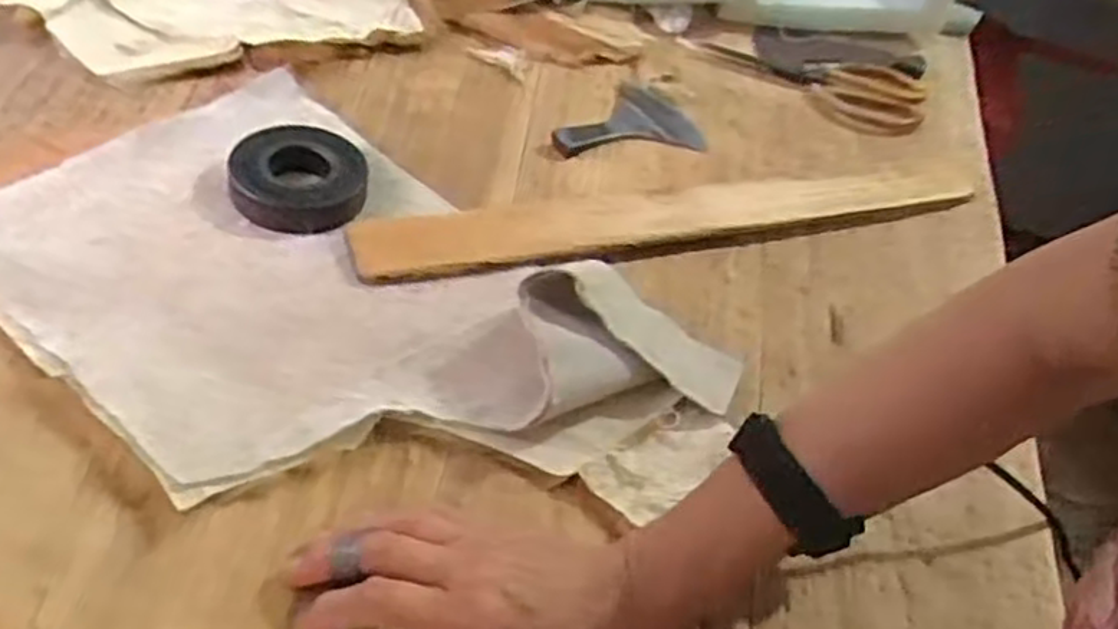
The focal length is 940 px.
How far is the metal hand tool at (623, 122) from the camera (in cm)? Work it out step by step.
Edge pixels: (551, 139), (700, 131)
Real span parallel to the image plane ≈ 12.4 cm
Apparent span = √((700 − 551)² + (139 − 131)²) = 149 px
Distance = focal length × real span / apparent span = 940 × 12.4 / 149 = 78.2 cm
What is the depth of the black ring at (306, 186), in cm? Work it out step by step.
Edge pixels: (227, 179), (369, 179)
Real span parallel to the image plane ≈ 9.4 cm
Apparent span = 369 − 227 = 142 px
Distance = focal length × real span / apparent span = 940 × 9.4 / 142 = 62.2 cm
